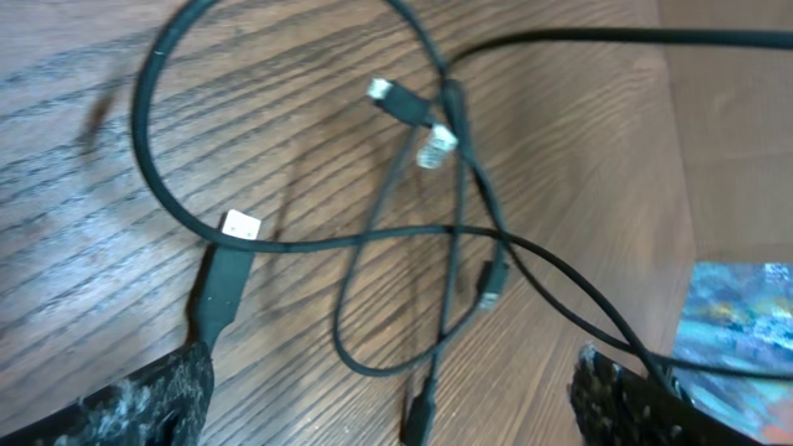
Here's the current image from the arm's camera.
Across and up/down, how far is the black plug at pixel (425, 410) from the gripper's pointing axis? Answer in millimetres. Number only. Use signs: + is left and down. [-15, 104]
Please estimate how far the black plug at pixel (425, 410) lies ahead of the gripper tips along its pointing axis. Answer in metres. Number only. 0.071
